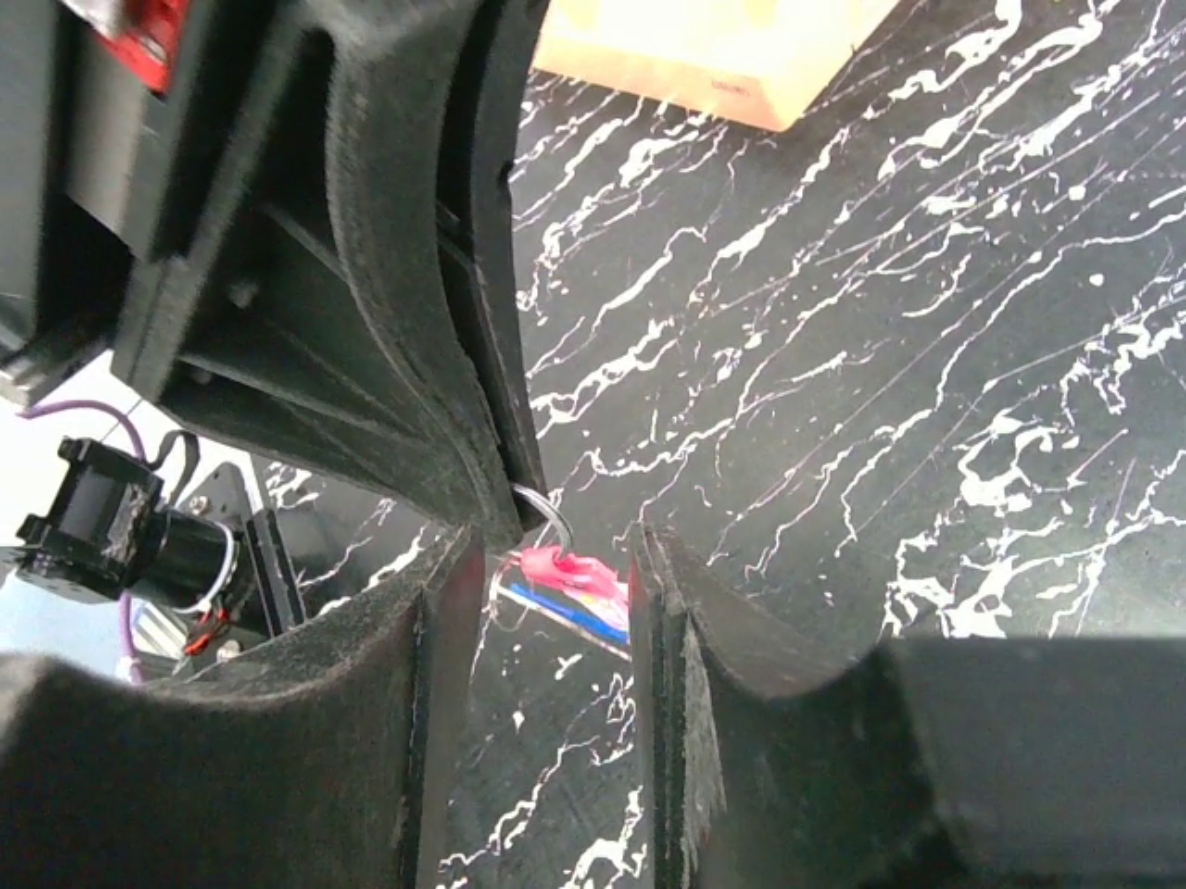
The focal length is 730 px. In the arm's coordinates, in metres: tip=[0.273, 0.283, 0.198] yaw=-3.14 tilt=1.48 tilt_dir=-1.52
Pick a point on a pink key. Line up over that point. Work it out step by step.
Pink key: at (566, 569)
Spot straight below the gripper: (554, 533)
Gap right in the picture ≈ -0.014 m
Gap up in the picture ≈ 0.005 m (measured in the arm's xy plane; from this camera angle, the point appears below the landing spot)
Picture right, in the arm's axes = (cos(yaw), sin(yaw)) = (cos(-3.14), sin(-3.14)) = (-1.000, -0.002)
Picture up, in the arm's axes = (-sin(yaw), cos(yaw)) = (0.002, -1.000)
Move = gap right × picture right + gap up × picture up = -0.014 × (-1.000, -0.002) + 0.005 × (0.002, -1.000) = (0.014, -0.005) m
Goal = tip + move = (0.273, 0.283) + (0.014, -0.005) = (0.287, 0.278) m
Distance to move = √(0.014² + (-0.005)²) = 0.015 m
Lined up before the move (within 0.02 m)? 0.015 < 0.02, so yes
